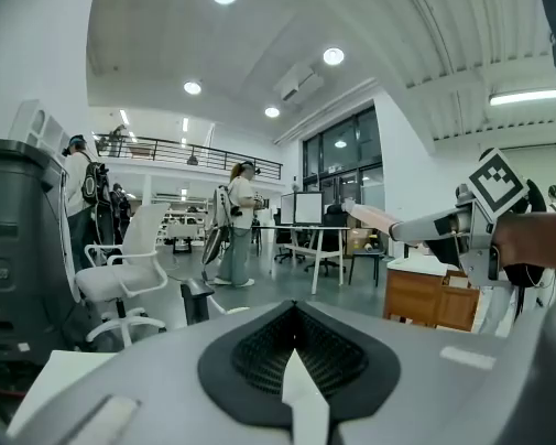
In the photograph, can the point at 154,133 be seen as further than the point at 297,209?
Yes

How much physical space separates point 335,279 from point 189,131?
6.93 m

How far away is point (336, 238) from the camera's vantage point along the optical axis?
2304 mm

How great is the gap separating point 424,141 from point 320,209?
249.7cm

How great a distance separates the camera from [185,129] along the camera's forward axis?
5428mm

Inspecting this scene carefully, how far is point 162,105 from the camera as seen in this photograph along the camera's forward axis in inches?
167.85

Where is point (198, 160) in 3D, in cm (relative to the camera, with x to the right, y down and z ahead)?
(-280.3, -218.3, 541.4)

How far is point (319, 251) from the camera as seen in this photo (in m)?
1.68

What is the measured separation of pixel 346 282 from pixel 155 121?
24.215 ft

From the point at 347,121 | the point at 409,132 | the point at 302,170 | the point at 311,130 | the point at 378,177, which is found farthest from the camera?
the point at 302,170

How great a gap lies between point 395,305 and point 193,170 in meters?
5.71

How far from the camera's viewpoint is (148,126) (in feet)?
15.40

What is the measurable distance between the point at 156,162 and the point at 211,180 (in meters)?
1.79

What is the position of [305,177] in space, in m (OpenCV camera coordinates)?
(1.033, -1.705, 6.130)

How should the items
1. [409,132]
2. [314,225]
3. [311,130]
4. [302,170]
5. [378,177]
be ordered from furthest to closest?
[302,170], [311,130], [378,177], [409,132], [314,225]

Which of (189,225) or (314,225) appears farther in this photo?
(189,225)

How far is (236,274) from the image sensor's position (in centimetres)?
189.5

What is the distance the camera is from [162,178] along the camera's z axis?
15.009ft

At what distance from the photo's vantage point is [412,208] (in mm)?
2992

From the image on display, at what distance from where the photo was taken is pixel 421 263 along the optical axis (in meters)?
0.95

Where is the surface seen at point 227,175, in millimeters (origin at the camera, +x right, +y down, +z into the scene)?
(-1727, -1587, 5454)

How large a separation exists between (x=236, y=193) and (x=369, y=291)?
1850mm

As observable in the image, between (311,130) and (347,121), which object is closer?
(347,121)
